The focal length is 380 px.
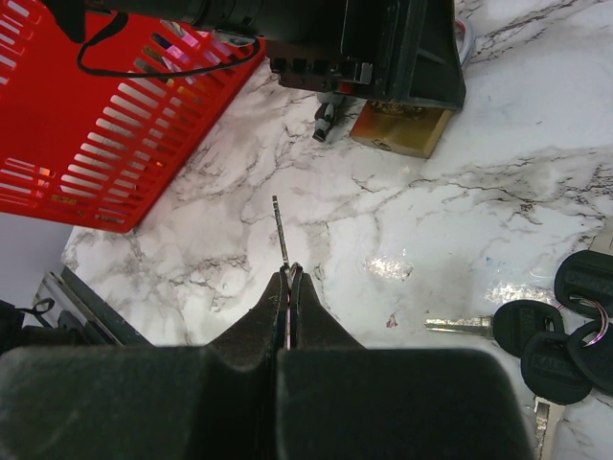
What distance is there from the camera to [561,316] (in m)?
0.17

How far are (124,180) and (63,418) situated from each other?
464 millimetres

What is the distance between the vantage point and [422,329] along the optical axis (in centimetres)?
20.8

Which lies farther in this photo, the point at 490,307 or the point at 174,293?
the point at 174,293

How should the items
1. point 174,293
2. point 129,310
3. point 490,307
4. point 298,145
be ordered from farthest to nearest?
point 129,310
point 174,293
point 298,145
point 490,307

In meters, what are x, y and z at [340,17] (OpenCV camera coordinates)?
(0.014, -0.095, 0.166)

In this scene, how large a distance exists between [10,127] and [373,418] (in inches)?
17.43

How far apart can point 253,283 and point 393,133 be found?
0.534 ft

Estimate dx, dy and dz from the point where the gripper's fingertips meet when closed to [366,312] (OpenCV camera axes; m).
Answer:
(0.042, 0.031, 0.086)

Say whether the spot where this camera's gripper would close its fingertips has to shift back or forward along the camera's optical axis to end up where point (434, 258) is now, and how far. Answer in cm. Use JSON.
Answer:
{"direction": "forward", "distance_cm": 6.9}

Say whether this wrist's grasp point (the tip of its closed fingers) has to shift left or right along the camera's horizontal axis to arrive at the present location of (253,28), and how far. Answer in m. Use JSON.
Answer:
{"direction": "left", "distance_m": 0.019}

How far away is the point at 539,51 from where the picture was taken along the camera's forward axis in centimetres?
21.6

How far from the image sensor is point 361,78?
0.566 feet

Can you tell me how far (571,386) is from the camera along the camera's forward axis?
15.3 cm

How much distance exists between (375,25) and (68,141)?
348 millimetres

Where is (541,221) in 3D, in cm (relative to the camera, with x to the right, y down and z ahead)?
(11.6, -0.5, 18.7)

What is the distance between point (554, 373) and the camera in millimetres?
157

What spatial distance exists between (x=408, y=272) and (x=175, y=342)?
246 mm

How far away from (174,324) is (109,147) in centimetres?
20.5

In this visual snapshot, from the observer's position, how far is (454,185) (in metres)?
0.22

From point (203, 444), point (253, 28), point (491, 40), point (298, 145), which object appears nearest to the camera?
point (203, 444)

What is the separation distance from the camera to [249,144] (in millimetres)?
390

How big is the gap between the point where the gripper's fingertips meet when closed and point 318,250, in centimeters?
13.1

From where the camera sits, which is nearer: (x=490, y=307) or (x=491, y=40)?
(x=490, y=307)

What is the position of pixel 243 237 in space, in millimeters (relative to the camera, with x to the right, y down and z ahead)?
(-60, 5, 345)

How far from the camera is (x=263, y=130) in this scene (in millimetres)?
380

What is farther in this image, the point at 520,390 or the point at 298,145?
the point at 298,145
